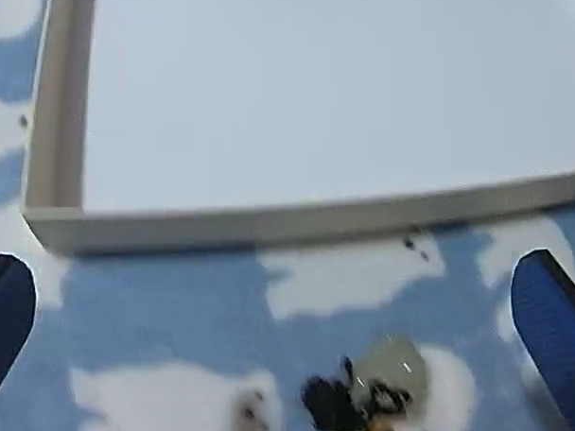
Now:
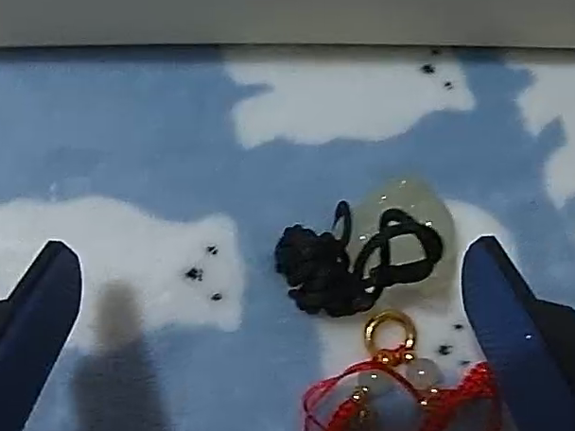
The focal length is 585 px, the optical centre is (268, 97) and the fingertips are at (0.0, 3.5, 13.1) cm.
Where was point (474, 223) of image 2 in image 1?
[444, 365]
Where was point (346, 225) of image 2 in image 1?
[349, 375]
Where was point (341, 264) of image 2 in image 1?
[346, 402]
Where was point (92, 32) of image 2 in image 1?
[158, 243]
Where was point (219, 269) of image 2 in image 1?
[265, 408]
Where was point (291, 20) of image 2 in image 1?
[307, 227]
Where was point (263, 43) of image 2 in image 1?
[286, 238]
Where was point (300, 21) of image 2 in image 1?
[313, 226]
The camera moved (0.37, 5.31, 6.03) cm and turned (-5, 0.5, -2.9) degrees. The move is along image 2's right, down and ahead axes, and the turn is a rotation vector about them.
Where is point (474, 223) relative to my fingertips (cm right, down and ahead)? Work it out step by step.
Match in image 1: (444, 365)
Lens distortion: too large to triangulate
Estimated depth ≈ 15.2 cm
Right of the camera ≈ 5.7 cm
Down from the camera ≈ 3.5 cm
Offset = (right, down, depth) − fingertips = (5.7, 3.5, 15.2) − (0.0, 3.5, 13.1) = (5.7, 0.0, 2.1) cm
Would the fingertips close on that exact spot? no
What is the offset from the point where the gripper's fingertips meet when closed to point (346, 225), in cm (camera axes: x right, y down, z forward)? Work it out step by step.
Match in image 1: (349, 375)
Lens distortion: too large to triangulate
Estimated depth ≈ 14.0 cm
Right of the camera = (x − centre x) × depth ÷ focal length = (346 − 268) × 14.0 ÷ 585 = 1.9 cm
Down from the camera = (y − centre y) × depth ÷ focal length = (225 − 97) × 14.0 ÷ 585 = 3.1 cm
Offset = (right, down, depth) − fingertips = (1.9, 3.1, 14.0) − (0.0, 3.5, 13.1) = (1.9, -0.4, 0.9) cm
Would the fingertips close on that exact spot? maybe
